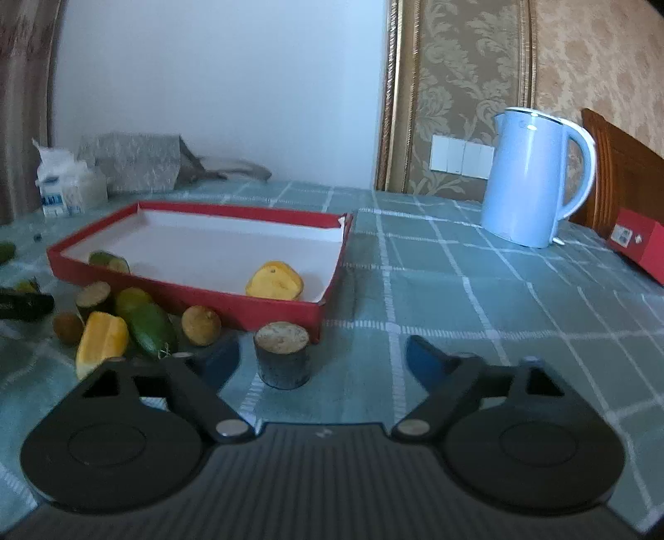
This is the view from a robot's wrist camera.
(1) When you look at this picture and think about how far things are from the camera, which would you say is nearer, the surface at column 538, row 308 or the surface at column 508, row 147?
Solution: Looks like the surface at column 538, row 308.
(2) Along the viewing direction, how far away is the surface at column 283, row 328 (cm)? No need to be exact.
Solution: About 19 cm from the camera.
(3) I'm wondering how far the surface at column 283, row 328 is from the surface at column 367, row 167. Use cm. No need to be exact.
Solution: About 72 cm.
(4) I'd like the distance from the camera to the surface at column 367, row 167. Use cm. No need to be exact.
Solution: That's 82 cm.
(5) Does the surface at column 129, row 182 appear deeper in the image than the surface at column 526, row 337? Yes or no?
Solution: Yes.
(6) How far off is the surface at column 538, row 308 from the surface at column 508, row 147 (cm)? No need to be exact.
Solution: About 31 cm.
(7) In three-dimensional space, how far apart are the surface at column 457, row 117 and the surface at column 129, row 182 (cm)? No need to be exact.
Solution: Looks like 77 cm.
